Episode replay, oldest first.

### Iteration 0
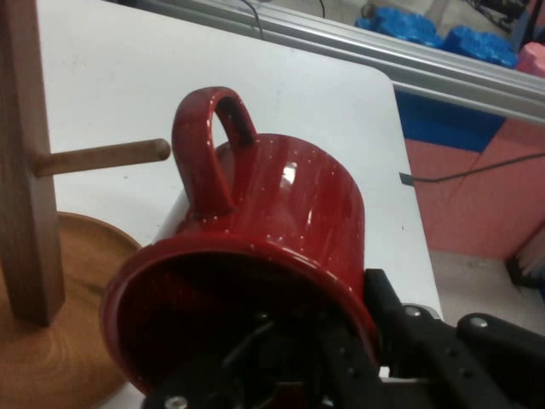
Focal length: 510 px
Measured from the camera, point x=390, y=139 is 56.9 centimeters away.
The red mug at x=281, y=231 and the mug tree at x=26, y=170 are 13.8 centimeters apart.
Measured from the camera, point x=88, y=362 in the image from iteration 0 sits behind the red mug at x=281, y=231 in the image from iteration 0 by 17.3 centimeters.

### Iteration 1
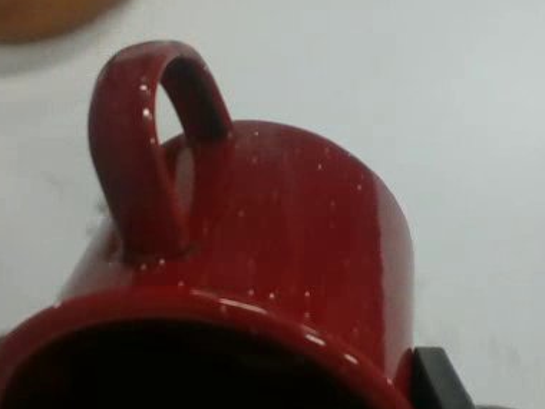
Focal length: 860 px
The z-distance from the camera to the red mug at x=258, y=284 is 13.4 centimeters.
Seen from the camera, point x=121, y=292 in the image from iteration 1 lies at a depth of 12.9 centimeters.
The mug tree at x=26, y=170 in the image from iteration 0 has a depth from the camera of 22.1 centimeters.
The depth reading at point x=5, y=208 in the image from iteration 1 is 39.9 centimeters.
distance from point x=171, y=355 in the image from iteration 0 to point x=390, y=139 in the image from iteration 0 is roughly 44.1 centimeters
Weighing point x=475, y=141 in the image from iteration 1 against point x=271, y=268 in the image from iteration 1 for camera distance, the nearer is point x=271, y=268 in the image from iteration 1.
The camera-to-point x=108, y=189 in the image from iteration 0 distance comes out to 42.4 centimeters.
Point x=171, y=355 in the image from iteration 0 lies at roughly 17.9 centimeters from the camera.
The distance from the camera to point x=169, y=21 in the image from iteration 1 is 41.9 centimeters.
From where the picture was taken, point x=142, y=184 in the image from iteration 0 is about 43.7 centimeters away.
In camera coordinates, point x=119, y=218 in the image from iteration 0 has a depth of 40.6 centimeters.
